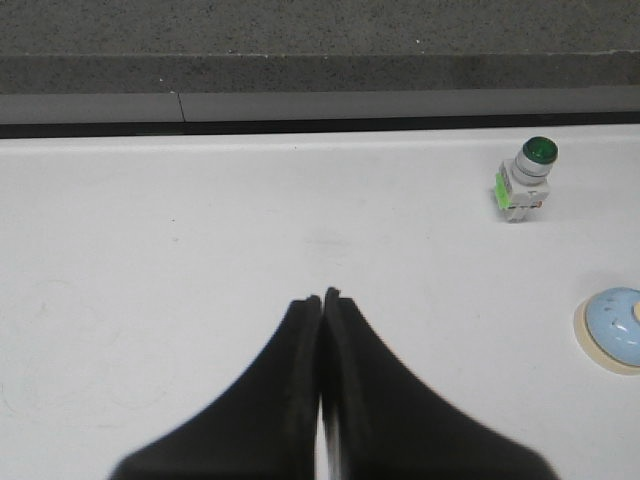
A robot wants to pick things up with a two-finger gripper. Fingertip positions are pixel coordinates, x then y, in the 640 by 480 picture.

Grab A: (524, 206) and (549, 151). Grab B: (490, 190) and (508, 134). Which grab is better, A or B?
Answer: A

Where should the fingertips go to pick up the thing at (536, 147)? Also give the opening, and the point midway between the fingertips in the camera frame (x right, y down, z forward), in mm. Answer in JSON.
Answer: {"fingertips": [[500, 156], [558, 185]], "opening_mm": 49, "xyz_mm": [168, -38, 398]}

